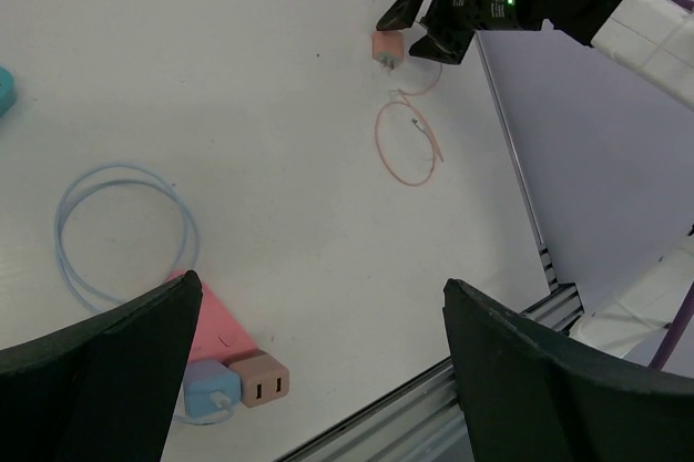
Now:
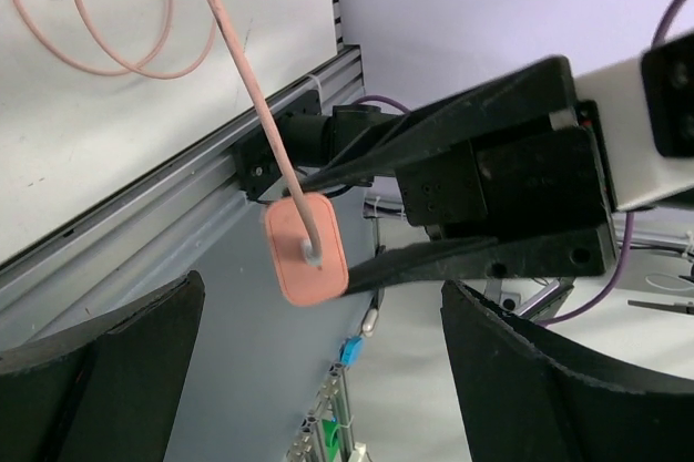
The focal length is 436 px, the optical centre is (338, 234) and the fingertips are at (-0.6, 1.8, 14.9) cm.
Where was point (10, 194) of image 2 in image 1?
[317, 398]
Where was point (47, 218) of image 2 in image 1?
[334, 415]
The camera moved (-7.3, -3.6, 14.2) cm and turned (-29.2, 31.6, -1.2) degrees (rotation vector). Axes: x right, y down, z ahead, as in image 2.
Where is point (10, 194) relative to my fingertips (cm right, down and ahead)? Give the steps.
Same point in image 1: (317, 398)
Lens distortion: small, but the parallax is too slight for a reliable depth
Depth ≈ 26.2 cm
Right of the camera ≈ -20.0 cm
Down from the camera ≈ -2.4 cm
From the fingertips = (right, down, depth) - fingertips = (-20.0, -2.4, 26.2) - (-0.6, 1.8, 14.9) = (-19.4, -4.2, 11.3) cm
Between the fingers? no
